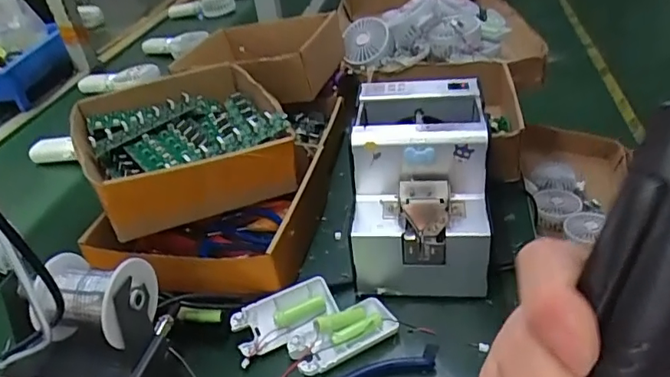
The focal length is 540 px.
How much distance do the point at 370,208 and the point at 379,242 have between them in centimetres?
4.1

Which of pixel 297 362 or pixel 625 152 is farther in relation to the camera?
pixel 625 152

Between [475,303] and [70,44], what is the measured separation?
3.248ft

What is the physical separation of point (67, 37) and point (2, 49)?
122 mm

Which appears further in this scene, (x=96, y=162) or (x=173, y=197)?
(x=96, y=162)

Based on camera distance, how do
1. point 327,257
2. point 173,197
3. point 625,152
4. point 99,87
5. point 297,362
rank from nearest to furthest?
1. point 297,362
2. point 173,197
3. point 327,257
4. point 99,87
5. point 625,152

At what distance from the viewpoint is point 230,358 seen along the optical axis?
470 millimetres

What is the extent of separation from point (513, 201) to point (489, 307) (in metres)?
0.175

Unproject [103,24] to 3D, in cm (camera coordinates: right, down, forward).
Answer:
(-61.4, -43.3, 142.8)

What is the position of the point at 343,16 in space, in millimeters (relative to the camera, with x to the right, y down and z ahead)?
(17, -359, 1127)

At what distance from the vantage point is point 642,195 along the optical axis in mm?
159

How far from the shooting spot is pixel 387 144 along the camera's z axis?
0.487 metres

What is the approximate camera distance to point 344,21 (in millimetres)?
1143

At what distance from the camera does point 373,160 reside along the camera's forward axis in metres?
0.495

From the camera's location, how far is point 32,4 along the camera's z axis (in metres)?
1.128

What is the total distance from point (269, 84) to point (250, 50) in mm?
141

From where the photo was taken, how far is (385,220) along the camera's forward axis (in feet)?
1.605

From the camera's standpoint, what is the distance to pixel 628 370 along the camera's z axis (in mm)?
171

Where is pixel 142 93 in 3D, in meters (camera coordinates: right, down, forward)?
(-0.224, -0.110, 0.629)

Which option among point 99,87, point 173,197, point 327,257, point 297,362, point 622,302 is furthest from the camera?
point 99,87

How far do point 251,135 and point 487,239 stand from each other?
0.261 meters

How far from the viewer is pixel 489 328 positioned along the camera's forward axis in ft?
1.610

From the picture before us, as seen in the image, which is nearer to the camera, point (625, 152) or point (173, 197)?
point (173, 197)
